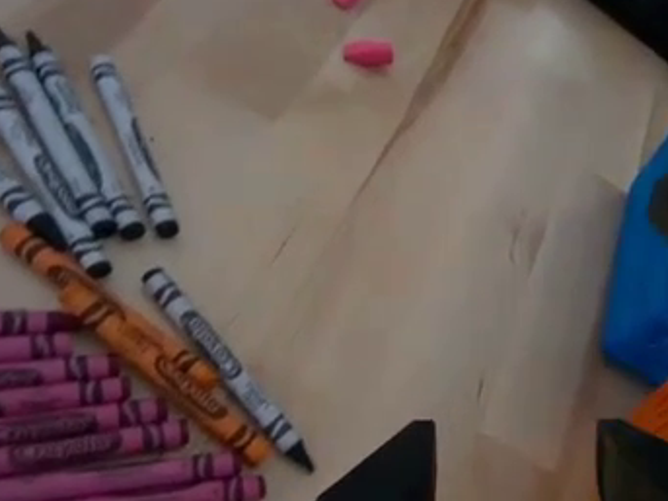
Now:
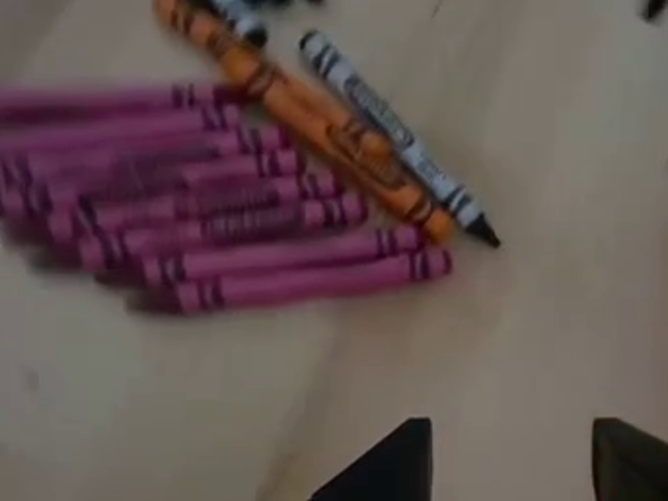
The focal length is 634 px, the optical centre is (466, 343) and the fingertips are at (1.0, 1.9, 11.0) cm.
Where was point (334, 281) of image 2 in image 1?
out of view
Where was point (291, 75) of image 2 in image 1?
[129, 306]
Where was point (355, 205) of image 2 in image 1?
[176, 432]
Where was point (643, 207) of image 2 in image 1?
[454, 433]
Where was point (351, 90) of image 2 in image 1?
[187, 323]
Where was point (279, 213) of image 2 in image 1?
[95, 439]
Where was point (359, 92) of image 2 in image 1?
[194, 325]
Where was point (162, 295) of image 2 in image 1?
out of view
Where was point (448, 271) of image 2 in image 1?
[262, 496]
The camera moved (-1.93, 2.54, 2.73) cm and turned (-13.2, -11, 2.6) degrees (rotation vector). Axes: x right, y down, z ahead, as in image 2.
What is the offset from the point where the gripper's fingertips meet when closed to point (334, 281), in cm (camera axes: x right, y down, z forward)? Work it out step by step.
Match in image 1: out of view, so can't triangulate
Estimated depth ≈ 18.7 cm
Right of the camera = (x - centre x) × depth / focal length = (334 - 466) × 18.7 / 634 = -3.9 cm
Down from the camera = (y - centre y) × depth / focal length = (281 - 343) × 18.7 / 634 = -1.8 cm
From the fingertips = (right, down, depth) - fingertips = (-3.9, -1.8, 18.7) - (1.0, 1.9, 11.0) = (-4.9, -3.7, 7.7) cm
Between the fingers? no
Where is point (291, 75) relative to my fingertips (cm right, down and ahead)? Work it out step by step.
Match in image 1: (129, 306)
Lens distortion: small
Corrected for the turn = (129, 306) rotated by (13.2, 11, -2.6) degrees = (259, 176)
Shift in y = 176 - 75 = 101 px
Pixels from centre = 176 - 343 = -167 px
Depth = (focal length × move down - pixels from centre × move ahead) / shift = (634 × 2.54 - (-167) × 2.73) / 101 = (1610.36 - (-455.91)) / 101 = 2066.27 / 101 = 20.5 cm
Right of the camera = (x - centre x) × depth / focal length = (291 - 466) × 20.5 / 634 = -5.7 cm
Down from the camera = (y - centre y) × depth / focal length = (75 - 343) × 20.5 / 634 = -8.7 cm
From the fingertips = (right, down, depth) - fingertips = (-5.7, -8.7, 20.5) - (1.0, 1.9, 11.0) = (-6.7, -10.6, 9.5) cm
Between the fingers? no
